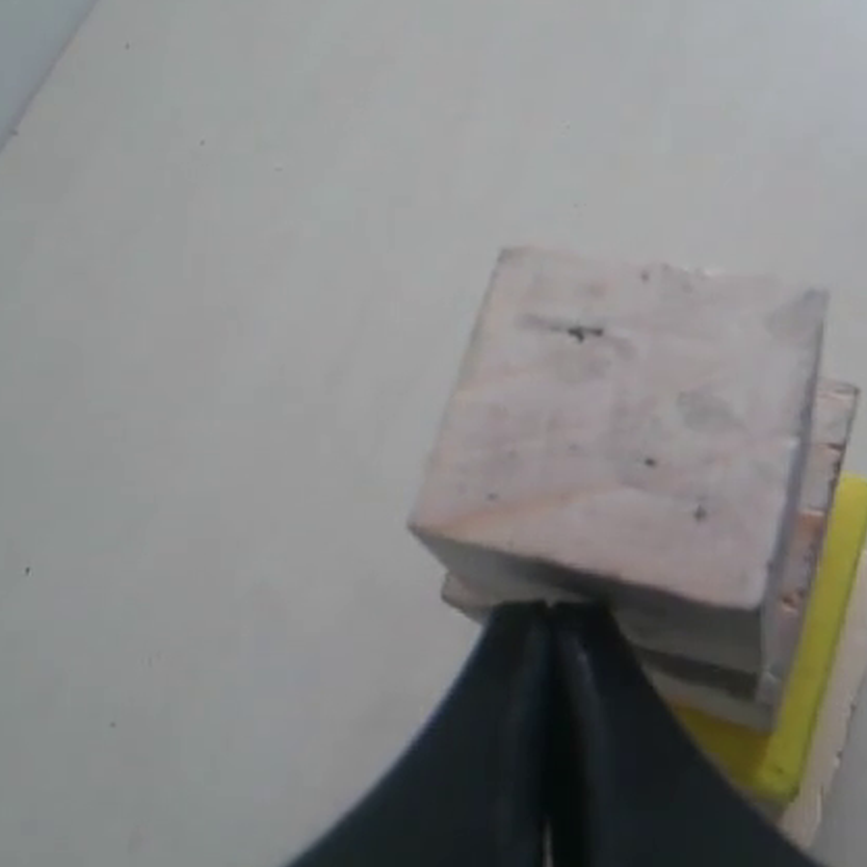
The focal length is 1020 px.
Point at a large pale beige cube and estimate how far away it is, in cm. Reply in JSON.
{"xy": [620, 454], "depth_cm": 10.8}
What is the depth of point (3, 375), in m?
0.416
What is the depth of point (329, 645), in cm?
34.6
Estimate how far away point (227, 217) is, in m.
0.426
